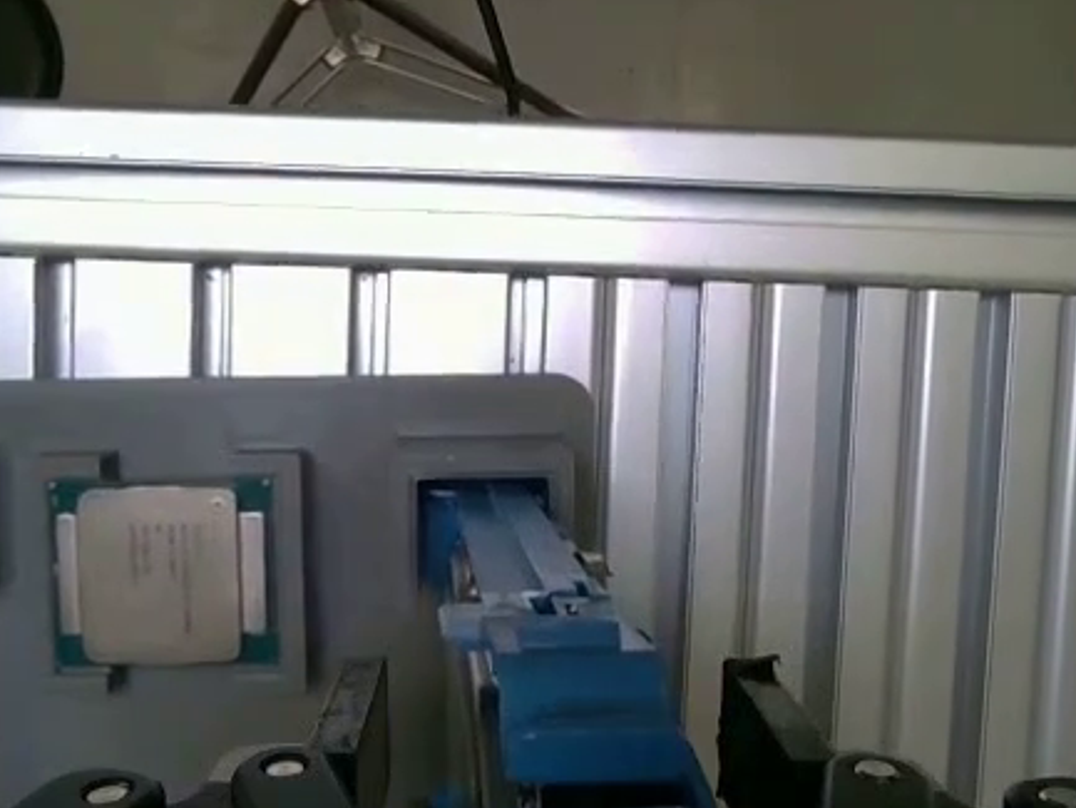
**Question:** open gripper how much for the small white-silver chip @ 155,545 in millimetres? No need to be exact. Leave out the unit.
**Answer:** 38

